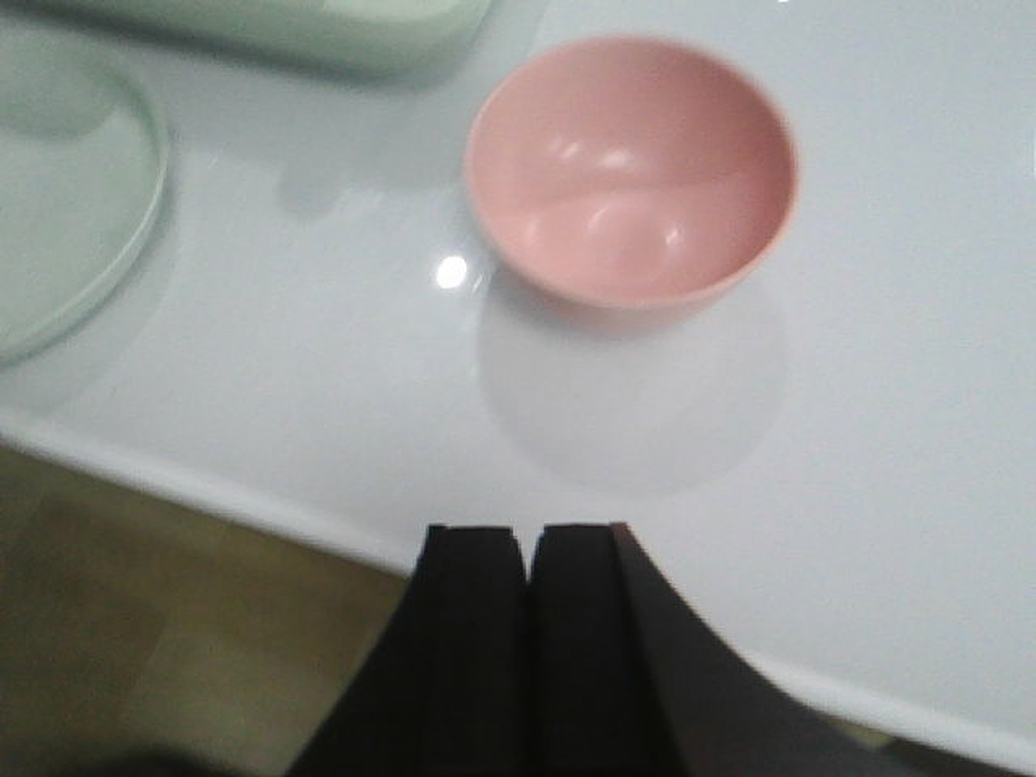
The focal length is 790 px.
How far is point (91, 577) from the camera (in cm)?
111.9
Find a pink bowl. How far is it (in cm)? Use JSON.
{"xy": [632, 169], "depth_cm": 38.1}
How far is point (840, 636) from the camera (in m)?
0.30
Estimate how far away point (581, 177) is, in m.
0.38
